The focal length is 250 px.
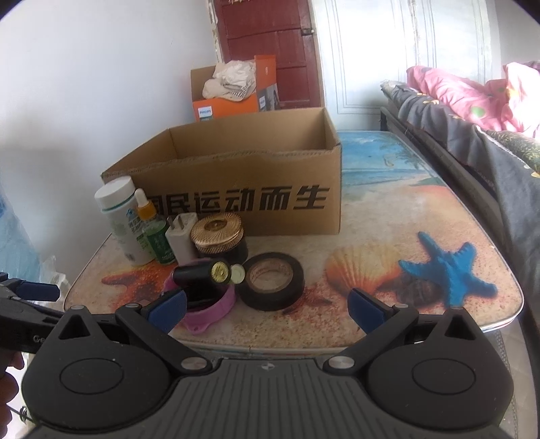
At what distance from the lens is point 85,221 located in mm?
771

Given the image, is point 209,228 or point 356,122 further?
point 356,122

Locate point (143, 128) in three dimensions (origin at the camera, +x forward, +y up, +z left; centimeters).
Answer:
(105.6, 49.9, 60.8)

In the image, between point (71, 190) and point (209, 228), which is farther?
point (71, 190)

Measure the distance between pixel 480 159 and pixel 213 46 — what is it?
206.0cm

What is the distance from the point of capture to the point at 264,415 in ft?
0.13

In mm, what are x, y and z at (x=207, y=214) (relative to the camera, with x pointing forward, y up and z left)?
(292, 19, 71)

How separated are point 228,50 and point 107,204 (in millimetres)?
2069

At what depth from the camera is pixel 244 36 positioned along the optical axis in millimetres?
1599

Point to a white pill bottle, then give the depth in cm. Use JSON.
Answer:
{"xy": [117, 216], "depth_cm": 24.6}

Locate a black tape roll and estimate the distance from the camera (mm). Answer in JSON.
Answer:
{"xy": [271, 280], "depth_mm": 245}

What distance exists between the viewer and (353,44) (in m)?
1.48

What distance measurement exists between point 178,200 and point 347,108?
1.98 metres

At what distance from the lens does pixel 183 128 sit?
1.427ft

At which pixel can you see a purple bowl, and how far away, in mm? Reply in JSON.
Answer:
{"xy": [210, 311], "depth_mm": 203}

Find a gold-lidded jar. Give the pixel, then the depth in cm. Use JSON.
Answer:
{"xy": [217, 232], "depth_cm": 24.9}

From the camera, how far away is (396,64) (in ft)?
4.87

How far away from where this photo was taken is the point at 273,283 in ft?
0.80

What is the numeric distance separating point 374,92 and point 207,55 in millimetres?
1347

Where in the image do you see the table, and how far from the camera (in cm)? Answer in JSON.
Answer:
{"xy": [404, 219], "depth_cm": 29.2}

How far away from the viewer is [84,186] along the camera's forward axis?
2.485ft

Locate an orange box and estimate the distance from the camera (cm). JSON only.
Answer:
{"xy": [232, 101], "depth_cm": 123.9}

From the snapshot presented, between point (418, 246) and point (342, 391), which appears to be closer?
point (342, 391)
